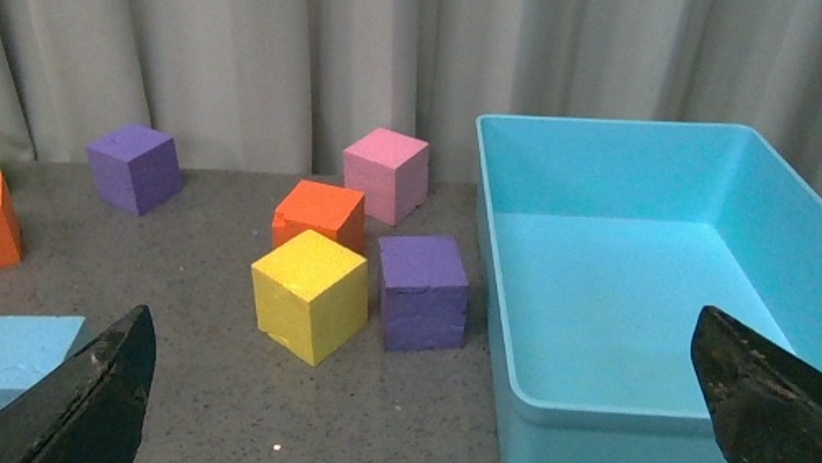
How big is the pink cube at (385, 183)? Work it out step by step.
Physical size ≈ 9.1 cm
Edge pixels: (385, 130), (385, 222)
Size in the image = 222 - 130 = 92 px
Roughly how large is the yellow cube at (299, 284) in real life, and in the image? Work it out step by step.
Physical size ≈ 9.1 cm
Edge pixels: (263, 258), (360, 328)
Size in the image = sqrt((360 - 263)^2 + (328 - 258)^2) = 120 px
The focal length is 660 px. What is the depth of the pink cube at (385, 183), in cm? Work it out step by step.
Distance from the camera = focal length * physical size / size in the image = 660 * 9.1 / 92 = 65.3 cm
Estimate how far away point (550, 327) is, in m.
0.497
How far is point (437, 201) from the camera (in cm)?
66.2
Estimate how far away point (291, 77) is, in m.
0.663
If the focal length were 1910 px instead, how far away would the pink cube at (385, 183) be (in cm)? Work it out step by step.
Distance from the camera = focal length * physical size / size in the image = 1910 * 9.1 / 92 = 188.9 cm
